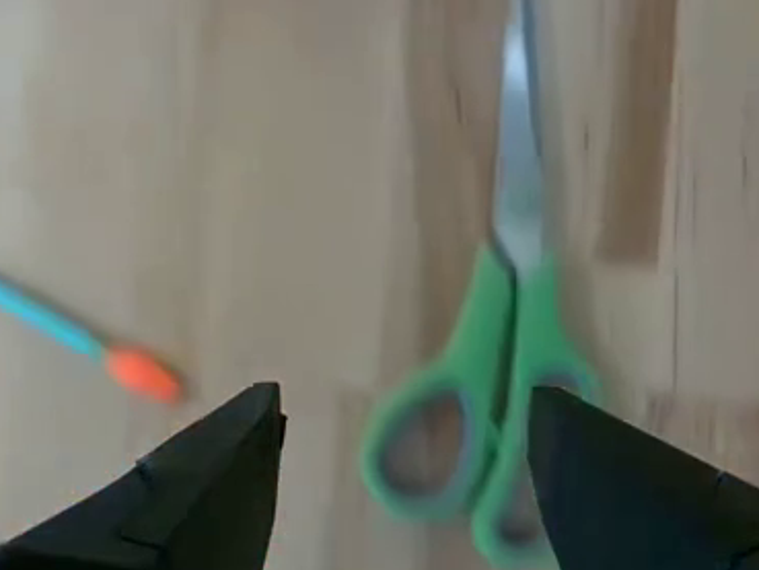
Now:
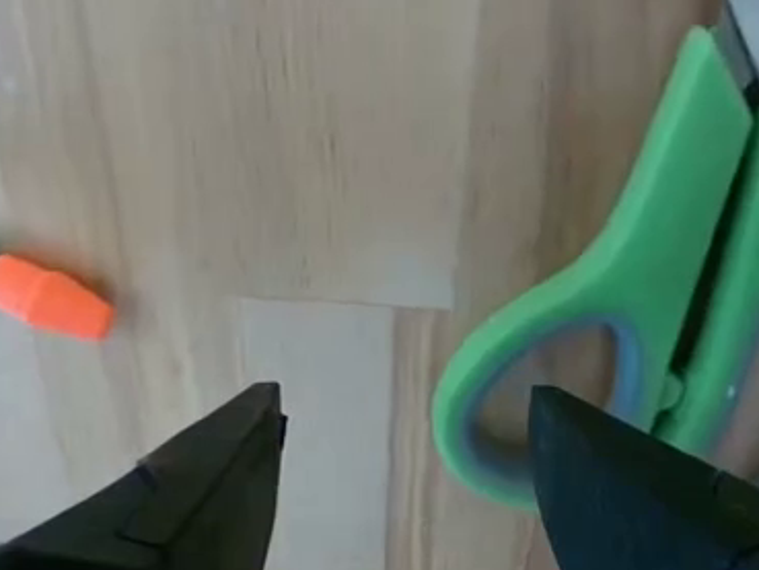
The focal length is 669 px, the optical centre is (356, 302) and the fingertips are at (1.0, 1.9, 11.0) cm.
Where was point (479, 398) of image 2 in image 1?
[388, 442]
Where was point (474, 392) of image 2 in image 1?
[384, 436]
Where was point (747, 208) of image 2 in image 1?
[517, 329]
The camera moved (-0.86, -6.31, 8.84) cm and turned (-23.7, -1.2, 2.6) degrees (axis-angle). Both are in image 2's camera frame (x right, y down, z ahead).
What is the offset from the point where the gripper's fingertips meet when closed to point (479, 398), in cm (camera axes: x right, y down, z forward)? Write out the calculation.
In image 1: (388, 442)
Lens distortion: small
With the camera's turn undone = (388, 442) rotated by (23.7, 1.2, -2.6) degrees = (402, 159)
Disparity in y = 159 - 398 = -239 px
Pixels from centre = 159 - 302 = -143 px
Depth = (focal length * move down - pixels from centre * move ahead) / disparity = (669 * (-6.31) - (-143) * 8.84) / (-239) = (-4221.39 - (-1264.12)) / (-239) = -2957.27 / (-239) = 12.4 cm
Right of the camera = (x - centre x) * depth / focal length = (479 - 356) * 12.4 / 669 = 2.3 cm
Down from the camera = (y - centre y) * depth / focal length = (398 - 302) * 12.4 / 669 = 1.8 cm
Offset = (right, down, depth) - fingertips = (2.3, 1.8, 12.4) - (1.0, 1.9, 11.0) = (1.3, -0.1, 1.4) cm
Between the fingers? maybe
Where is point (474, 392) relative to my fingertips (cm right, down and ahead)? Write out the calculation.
In image 1: (384, 436)
Lens distortion: small
With the camera's turn undone = (384, 436) rotated by (23.7, 1.2, -2.6) degrees = (398, 154)
Disparity in y = 154 - 392 = -238 px
Pixels from centre = 154 - 302 = -148 px
Depth = (focal length * move down - pixels from centre * move ahead) / disparity = (669 * (-6.31) - (-148) * 8.84) / (-238) = (-4221.39 - (-1308.32)) / (-238) = -2913.07 / (-238) = 12.2 cm
Right of the camera = (x - centre x) * depth / focal length = (474 - 356) * 12.2 / 669 = 2.2 cm
Down from the camera = (y - centre y) * depth / focal length = (392 - 302) * 12.2 / 669 = 1.6 cm
Offset = (right, down, depth) - fingertips = (2.2, 1.6, 12.2) - (1.0, 1.9, 11.0) = (1.2, -0.3, 1.2) cm
Between the fingers? maybe
